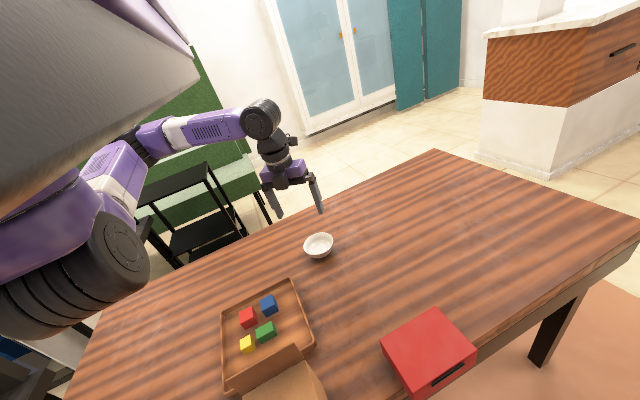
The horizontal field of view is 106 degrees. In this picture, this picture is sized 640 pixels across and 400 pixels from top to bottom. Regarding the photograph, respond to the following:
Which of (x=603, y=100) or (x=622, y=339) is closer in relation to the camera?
(x=622, y=339)

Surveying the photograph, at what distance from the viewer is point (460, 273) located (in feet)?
2.016

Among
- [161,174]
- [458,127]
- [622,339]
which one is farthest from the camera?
[458,127]

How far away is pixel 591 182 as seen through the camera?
1.728 metres

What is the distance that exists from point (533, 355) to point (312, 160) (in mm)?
2820

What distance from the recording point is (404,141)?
10.043 feet

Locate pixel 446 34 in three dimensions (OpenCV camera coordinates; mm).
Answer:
(1851, -2421, 3558)

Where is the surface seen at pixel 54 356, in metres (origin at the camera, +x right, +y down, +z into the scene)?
(-1.622, 0.956, 1.485)

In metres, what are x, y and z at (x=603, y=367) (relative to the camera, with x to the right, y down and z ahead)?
(1.111, 0.656, 0.953)

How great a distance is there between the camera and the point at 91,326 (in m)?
1.801

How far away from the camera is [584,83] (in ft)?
4.995

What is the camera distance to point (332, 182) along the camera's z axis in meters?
2.726

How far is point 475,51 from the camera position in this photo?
3.693 meters

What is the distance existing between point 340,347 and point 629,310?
1429 mm

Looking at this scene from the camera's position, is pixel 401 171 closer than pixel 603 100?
Yes

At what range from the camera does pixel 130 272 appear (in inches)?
12.00

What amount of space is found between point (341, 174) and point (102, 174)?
2.496 metres

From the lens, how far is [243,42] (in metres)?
3.005

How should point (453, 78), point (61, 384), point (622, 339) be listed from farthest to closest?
1. point (453, 78)
2. point (61, 384)
3. point (622, 339)

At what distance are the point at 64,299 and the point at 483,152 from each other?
2.756 m

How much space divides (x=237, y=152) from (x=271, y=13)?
1.720 m

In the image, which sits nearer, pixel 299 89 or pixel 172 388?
pixel 172 388

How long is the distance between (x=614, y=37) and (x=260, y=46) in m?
3.152
